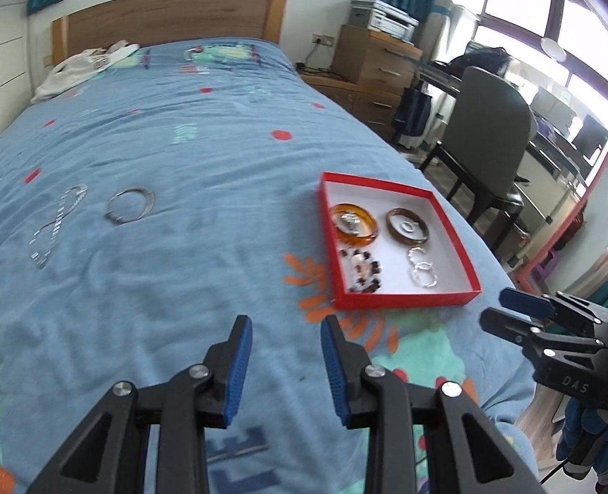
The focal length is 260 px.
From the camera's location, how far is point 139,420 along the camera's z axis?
5.4 centimetres

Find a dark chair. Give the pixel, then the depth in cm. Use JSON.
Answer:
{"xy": [485, 138], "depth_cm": 78.0}

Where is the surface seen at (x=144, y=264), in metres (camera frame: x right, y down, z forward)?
(-0.176, 0.018, 0.249)

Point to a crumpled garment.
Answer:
[78, 70]

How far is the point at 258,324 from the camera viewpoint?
0.780 feet

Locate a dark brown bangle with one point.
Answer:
(390, 225)

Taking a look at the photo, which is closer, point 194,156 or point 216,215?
point 216,215

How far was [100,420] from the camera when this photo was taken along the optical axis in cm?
4.4

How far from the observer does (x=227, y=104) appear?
0.596 metres

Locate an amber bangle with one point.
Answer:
(354, 240)

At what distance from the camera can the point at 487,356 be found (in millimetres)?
256

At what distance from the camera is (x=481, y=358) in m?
0.253

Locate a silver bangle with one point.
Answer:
(147, 201)

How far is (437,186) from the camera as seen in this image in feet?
5.283

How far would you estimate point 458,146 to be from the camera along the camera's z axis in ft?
3.048

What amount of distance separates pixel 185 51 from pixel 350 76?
1.093 metres

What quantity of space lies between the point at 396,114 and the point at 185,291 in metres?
1.764

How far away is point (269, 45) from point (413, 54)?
1026 millimetres

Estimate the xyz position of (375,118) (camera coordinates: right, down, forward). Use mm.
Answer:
(544, -952, 1718)

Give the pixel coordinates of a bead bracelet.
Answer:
[362, 272]

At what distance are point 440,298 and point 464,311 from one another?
6.3 cm

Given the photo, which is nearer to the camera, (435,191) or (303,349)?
(303,349)

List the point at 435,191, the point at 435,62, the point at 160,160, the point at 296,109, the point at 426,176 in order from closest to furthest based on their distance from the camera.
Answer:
the point at 160,160 < the point at 435,191 < the point at 296,109 < the point at 435,62 < the point at 426,176
